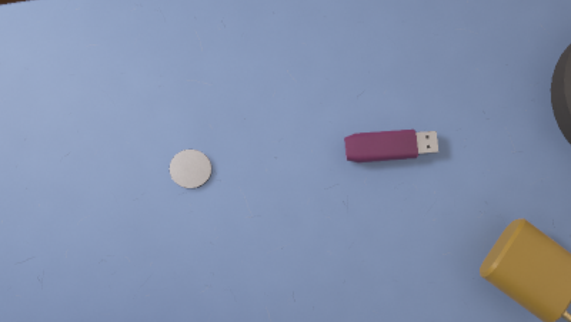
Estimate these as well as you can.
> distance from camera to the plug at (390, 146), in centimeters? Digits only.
26.4
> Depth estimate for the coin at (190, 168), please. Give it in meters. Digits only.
0.276
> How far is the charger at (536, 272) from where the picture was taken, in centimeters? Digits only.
23.1
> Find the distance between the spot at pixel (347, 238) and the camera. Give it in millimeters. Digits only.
265
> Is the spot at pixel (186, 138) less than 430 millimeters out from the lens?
Yes
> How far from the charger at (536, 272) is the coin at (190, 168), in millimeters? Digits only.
187
